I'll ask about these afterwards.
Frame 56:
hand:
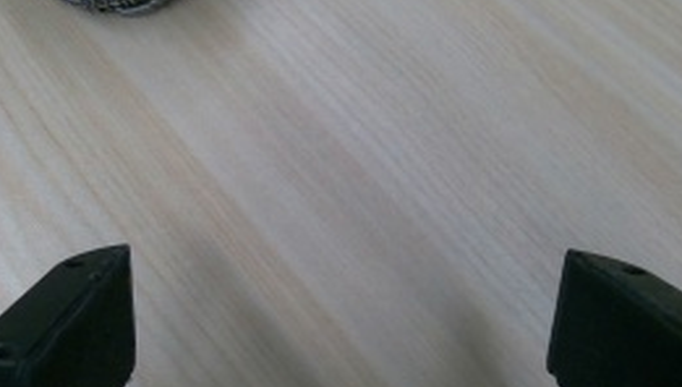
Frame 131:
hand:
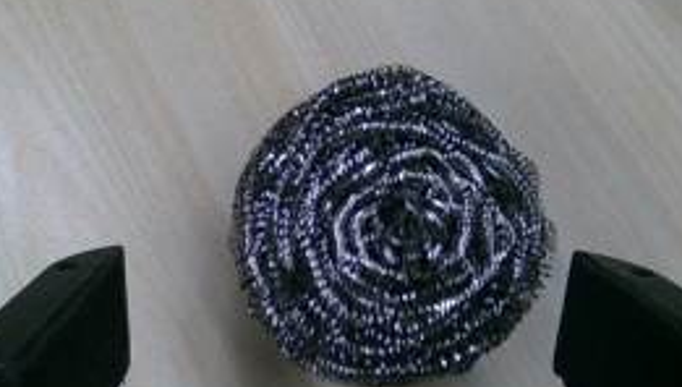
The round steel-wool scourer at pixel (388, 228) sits 98 millimeters from the camera.
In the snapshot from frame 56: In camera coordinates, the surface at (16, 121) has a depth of 132 millimeters.
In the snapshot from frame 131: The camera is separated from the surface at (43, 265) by 130 millimeters.
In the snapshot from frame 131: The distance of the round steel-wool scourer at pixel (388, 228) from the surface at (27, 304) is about 57 millimeters.
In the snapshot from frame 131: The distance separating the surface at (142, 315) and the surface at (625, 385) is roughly 100 millimeters.
